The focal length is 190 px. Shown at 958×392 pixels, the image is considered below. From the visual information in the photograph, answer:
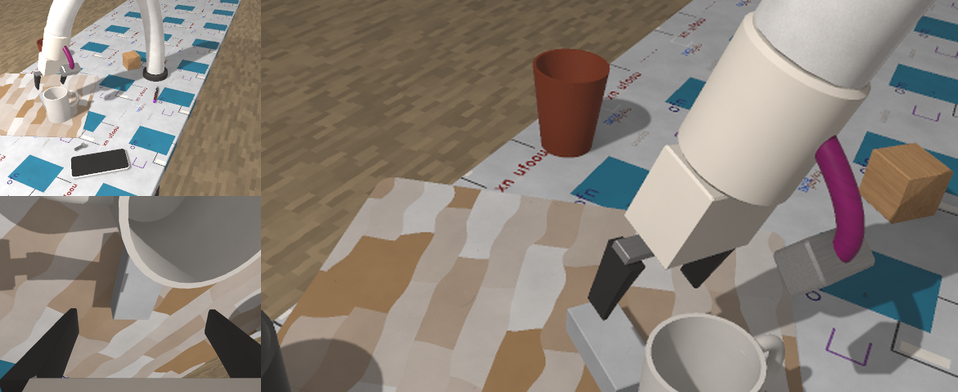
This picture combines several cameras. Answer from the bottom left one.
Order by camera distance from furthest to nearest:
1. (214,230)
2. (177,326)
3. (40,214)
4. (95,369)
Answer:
(95,369)
(177,326)
(40,214)
(214,230)

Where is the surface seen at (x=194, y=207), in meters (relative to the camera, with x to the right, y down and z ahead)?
(0.043, -0.058, 0.123)

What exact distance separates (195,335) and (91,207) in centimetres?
21.3

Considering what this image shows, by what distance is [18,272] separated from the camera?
152 mm

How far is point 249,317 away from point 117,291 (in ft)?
0.677

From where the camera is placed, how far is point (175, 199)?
13.6 centimetres

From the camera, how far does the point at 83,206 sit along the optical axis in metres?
0.130

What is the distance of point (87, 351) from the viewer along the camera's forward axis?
0.237 meters

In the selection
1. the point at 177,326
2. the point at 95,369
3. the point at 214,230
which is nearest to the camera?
the point at 214,230

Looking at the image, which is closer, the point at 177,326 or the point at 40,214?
the point at 40,214

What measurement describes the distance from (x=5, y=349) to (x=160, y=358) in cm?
19.9

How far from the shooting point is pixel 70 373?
0.850ft

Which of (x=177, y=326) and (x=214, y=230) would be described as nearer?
(x=214, y=230)

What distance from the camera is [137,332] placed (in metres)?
0.233

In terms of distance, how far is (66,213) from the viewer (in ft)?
0.430

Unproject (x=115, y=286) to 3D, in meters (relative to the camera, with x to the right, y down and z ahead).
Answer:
(-0.013, -0.007, 0.172)

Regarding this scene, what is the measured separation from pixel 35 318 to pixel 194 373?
2.286 meters

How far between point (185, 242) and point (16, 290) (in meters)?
0.144

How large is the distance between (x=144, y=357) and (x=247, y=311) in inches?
6.09

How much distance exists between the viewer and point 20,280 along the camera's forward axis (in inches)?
6.17

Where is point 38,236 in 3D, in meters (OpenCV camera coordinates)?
(-0.068, -0.043, 0.137)

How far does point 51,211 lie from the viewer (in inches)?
5.06

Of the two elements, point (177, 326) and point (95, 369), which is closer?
point (177, 326)
